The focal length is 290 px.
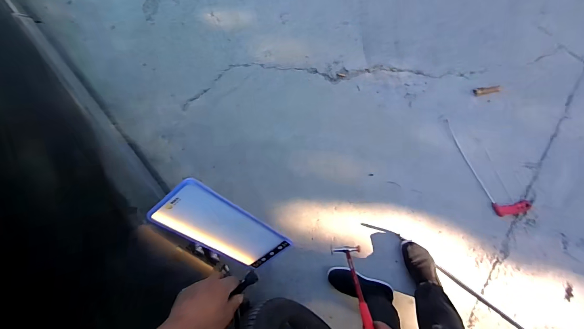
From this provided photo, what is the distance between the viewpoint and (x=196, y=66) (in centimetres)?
131.4

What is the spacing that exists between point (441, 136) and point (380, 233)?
43.4 cm

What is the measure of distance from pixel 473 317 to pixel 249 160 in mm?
1067

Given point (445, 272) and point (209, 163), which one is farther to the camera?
point (209, 163)

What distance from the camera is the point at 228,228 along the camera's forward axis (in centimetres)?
84.0

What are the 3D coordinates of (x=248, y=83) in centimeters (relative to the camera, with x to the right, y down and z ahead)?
(-19.3, -36.4, 130.6)

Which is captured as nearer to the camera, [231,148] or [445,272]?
[445,272]

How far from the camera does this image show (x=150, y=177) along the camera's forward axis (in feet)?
3.026

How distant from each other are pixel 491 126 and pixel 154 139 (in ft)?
4.495

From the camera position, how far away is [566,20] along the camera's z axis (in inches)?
42.29

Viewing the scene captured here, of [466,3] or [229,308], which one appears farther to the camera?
[466,3]

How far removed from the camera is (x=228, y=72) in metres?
1.306

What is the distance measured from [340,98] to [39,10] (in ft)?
5.275

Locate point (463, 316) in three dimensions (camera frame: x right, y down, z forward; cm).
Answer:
(63.0, 55.9, 107.4)

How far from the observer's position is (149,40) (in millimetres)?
1336

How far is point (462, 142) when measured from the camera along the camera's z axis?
1094mm

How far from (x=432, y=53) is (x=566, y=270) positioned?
3.032ft

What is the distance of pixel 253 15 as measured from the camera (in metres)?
1.301

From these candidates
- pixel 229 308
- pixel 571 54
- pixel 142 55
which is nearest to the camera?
pixel 229 308

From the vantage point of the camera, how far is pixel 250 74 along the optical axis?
1.300 m

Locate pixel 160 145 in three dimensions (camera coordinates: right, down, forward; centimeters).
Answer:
(-59.2, -8.4, 131.1)

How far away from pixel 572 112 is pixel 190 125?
4.923 feet

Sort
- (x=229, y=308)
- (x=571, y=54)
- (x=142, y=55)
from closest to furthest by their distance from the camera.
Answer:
(x=229, y=308), (x=571, y=54), (x=142, y=55)
